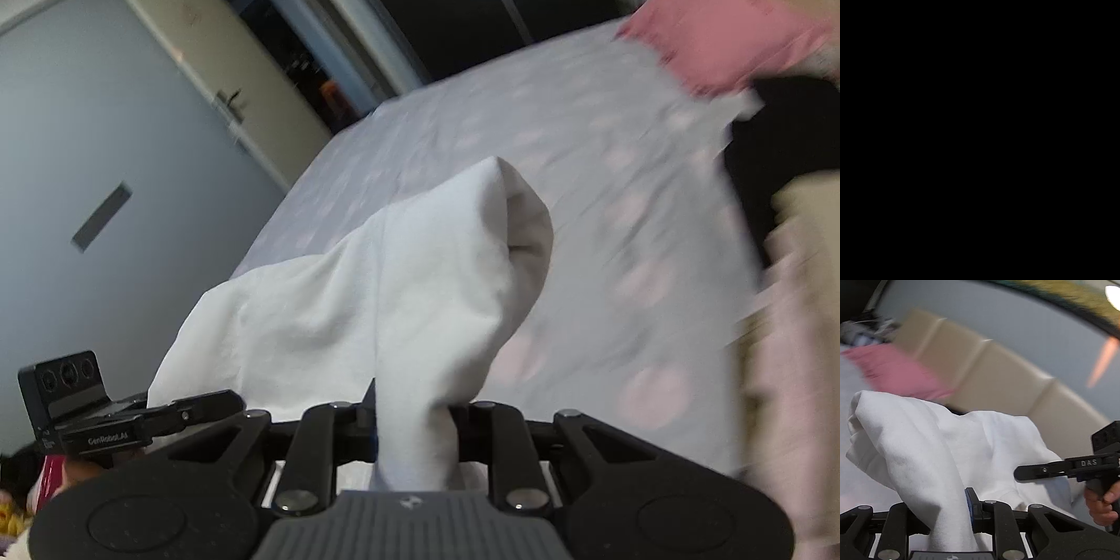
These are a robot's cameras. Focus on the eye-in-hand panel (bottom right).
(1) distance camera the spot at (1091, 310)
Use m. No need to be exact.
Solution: Around 1.02 metres.
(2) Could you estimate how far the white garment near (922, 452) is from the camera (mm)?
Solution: Around 101 millimetres.
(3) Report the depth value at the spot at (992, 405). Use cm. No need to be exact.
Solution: Around 123 centimetres.
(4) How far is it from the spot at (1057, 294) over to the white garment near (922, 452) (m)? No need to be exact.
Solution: Around 1.42 metres.
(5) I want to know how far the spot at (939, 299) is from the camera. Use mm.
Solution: Around 1624 millimetres.
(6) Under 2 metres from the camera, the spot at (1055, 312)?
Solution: Yes.
